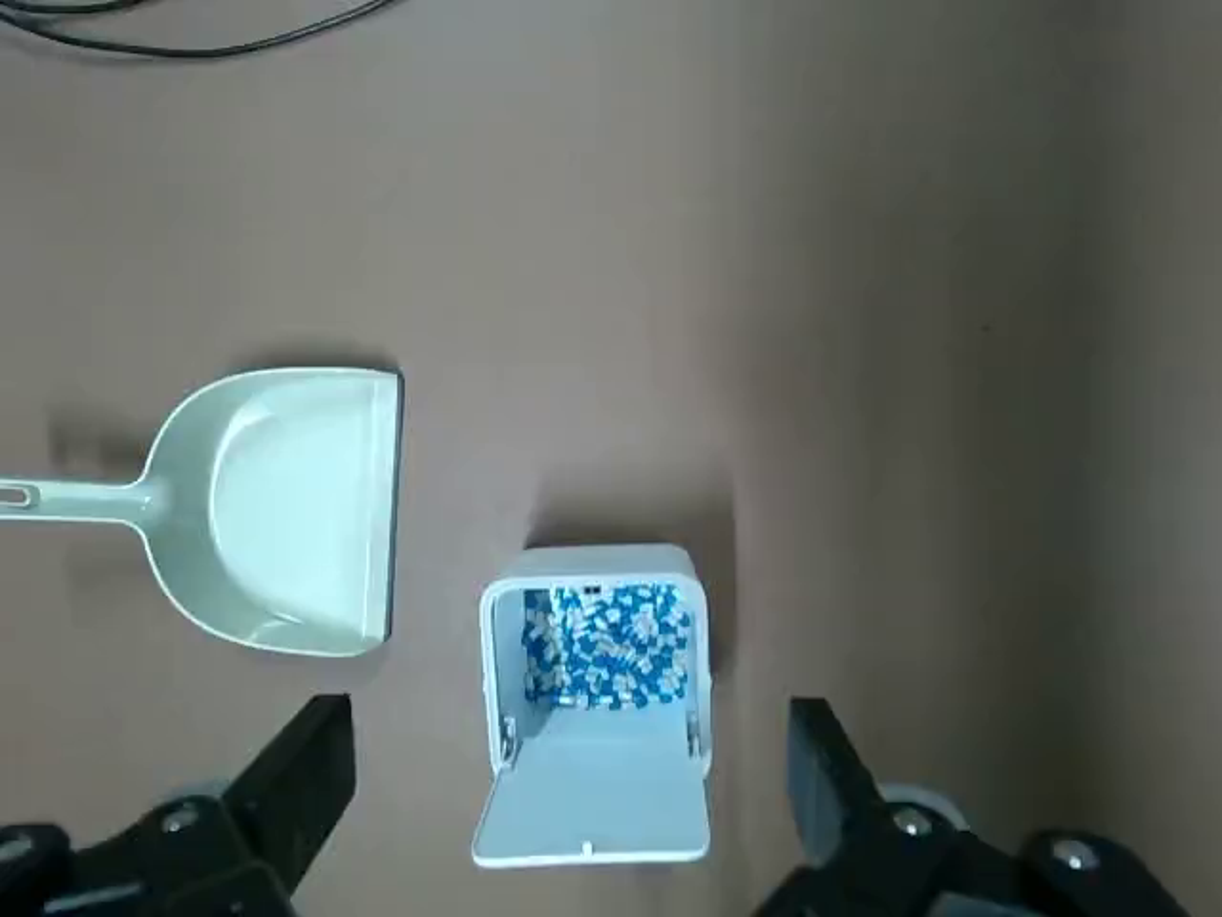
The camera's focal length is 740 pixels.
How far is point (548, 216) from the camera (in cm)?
57.5
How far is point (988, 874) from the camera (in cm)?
9.3
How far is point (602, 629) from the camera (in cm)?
60.2
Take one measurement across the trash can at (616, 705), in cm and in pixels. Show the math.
Real size ~ 14.9 cm
Endpoints: (485, 705), (711, 705)
Size in the image = 711 - 485 = 226 px
